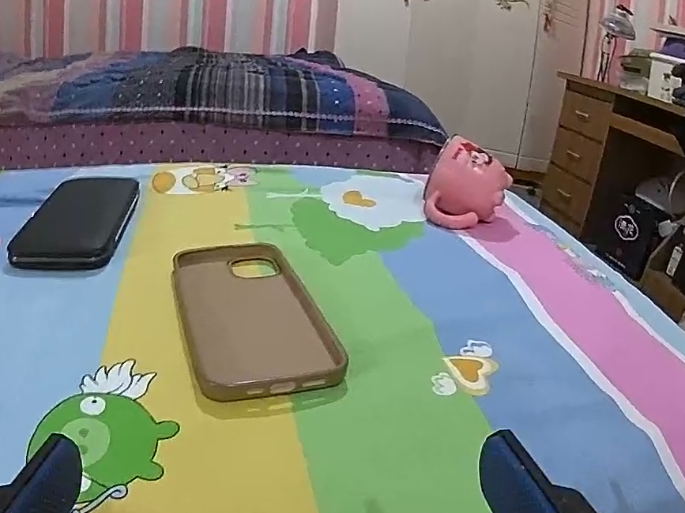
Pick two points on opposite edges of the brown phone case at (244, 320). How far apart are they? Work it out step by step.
Physical size: about 7.9 cm
Endpoints: (183, 331), (316, 308)
Size in pixels = sqrt((316 - 183)^2 + (331 - 308)^2) = 135 px
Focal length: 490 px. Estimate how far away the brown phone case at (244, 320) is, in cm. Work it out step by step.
Depth = focal length * physical size / size in pixels = 490 * 7.9 / 135 = 28.7 cm
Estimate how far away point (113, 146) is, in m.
1.105
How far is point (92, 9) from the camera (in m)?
2.519
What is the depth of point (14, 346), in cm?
24.6
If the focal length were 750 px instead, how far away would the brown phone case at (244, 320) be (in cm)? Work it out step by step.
Depth = focal length * physical size / size in pixels = 750 * 7.9 / 135 = 43.9 cm
